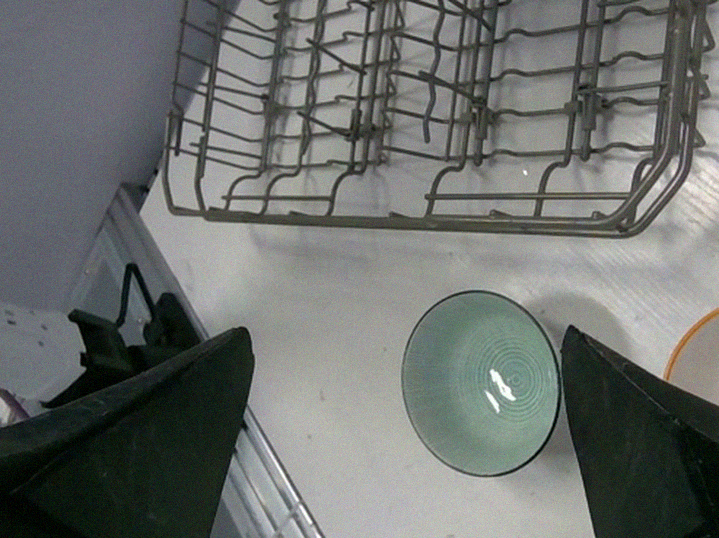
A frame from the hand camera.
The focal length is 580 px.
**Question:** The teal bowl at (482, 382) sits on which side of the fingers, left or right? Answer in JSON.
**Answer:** {"result": "right"}

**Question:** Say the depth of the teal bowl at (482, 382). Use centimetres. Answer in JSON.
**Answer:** {"result_cm": 39.8}

